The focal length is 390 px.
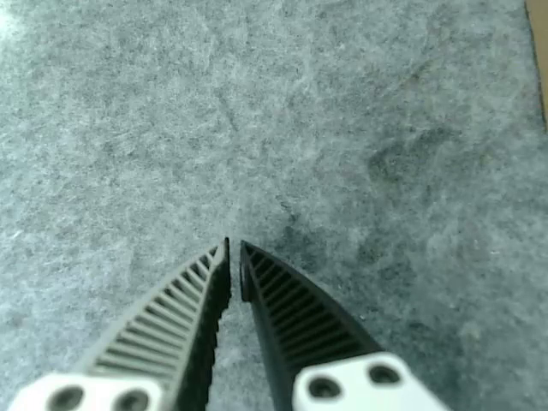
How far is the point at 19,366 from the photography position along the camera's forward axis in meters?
0.14

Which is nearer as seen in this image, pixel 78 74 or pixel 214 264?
pixel 214 264

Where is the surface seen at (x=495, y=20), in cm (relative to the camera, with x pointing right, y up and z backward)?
(9.4, 8.0, -16.3)

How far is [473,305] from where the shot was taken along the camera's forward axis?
0.451 ft

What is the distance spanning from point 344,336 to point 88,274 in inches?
4.01

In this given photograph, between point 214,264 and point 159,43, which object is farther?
point 159,43

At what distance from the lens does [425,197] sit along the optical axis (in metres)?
0.15

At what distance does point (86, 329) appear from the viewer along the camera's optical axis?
14.0 cm

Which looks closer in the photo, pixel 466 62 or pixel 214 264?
pixel 214 264

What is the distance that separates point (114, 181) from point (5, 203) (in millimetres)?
43

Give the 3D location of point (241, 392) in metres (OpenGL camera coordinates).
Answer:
(-0.011, -0.064, -0.135)

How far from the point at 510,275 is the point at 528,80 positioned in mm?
80

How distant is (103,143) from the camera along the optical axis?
154mm

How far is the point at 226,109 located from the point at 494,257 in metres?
0.12

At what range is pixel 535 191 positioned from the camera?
146 millimetres

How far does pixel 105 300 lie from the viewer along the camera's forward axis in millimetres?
142

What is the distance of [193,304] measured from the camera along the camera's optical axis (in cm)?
10.0

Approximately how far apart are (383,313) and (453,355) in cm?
2.7

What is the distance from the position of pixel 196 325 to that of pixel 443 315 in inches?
3.57

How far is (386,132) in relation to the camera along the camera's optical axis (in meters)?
0.15

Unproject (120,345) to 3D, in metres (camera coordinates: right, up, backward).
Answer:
(-0.034, -0.030, -0.087)
